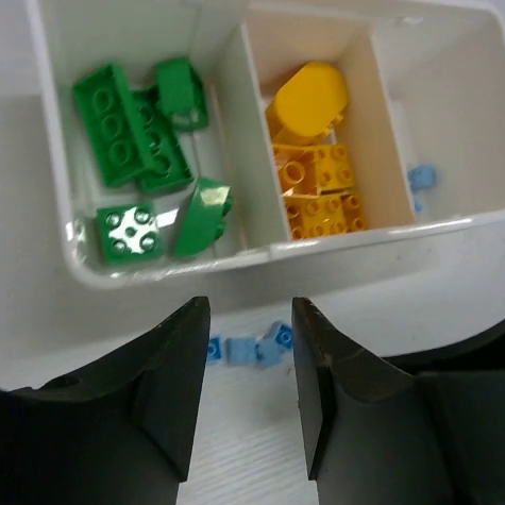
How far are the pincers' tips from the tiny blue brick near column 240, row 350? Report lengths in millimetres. 116 millimetres.
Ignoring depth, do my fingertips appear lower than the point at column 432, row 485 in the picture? No.
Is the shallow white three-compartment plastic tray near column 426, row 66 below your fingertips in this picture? No.
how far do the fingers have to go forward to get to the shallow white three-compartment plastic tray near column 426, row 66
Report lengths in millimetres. 228 millimetres.
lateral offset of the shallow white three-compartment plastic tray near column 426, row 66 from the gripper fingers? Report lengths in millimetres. Right 123 millimetres.
